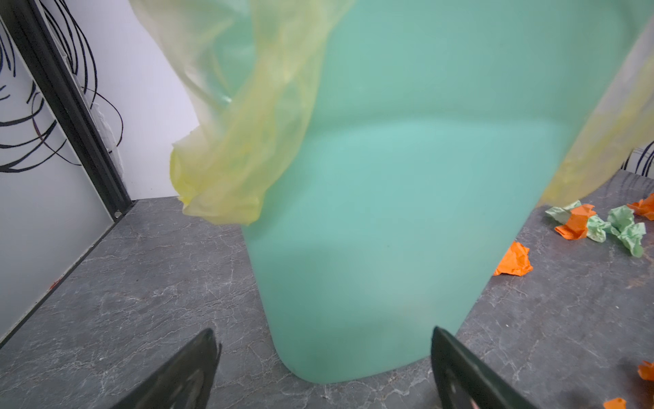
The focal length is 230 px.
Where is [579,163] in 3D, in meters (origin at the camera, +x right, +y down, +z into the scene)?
(0.124, -0.020, 0.111)

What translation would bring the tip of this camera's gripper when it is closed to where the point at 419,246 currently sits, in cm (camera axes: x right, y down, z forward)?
(4.8, -3.3, 2.0)

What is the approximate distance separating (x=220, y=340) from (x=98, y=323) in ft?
0.45

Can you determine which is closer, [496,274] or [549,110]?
[549,110]

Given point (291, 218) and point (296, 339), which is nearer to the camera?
point (291, 218)

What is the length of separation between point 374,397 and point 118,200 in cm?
55.1

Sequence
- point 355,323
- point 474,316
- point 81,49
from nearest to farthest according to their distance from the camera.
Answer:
point 355,323, point 474,316, point 81,49

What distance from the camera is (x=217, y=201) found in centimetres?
7.9

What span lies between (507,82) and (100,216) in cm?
61.7

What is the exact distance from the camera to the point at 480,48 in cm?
6.7

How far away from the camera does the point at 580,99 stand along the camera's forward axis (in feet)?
0.28

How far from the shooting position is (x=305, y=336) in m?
0.15

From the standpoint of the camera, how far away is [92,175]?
420mm

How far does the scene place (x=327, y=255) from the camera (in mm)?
106

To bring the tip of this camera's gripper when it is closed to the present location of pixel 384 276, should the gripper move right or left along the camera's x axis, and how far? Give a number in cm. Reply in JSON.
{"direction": "right", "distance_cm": 3.3}

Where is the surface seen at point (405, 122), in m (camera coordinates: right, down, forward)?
(0.026, -0.026, 0.074)

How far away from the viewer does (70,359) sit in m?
0.21

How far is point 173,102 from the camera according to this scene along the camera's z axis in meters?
0.43

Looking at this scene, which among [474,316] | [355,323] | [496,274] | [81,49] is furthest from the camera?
[81,49]

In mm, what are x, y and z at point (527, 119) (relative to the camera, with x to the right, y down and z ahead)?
(76, -31, 85)

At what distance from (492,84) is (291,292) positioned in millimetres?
119

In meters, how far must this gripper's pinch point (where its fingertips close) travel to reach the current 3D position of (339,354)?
0.08

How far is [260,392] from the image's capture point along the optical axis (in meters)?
0.19

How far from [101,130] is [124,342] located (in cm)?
40.3

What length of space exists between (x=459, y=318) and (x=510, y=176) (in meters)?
0.14

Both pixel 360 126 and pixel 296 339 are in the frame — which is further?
pixel 296 339

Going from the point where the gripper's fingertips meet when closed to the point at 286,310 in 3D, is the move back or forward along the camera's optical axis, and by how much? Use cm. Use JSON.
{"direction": "forward", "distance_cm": 4.2}
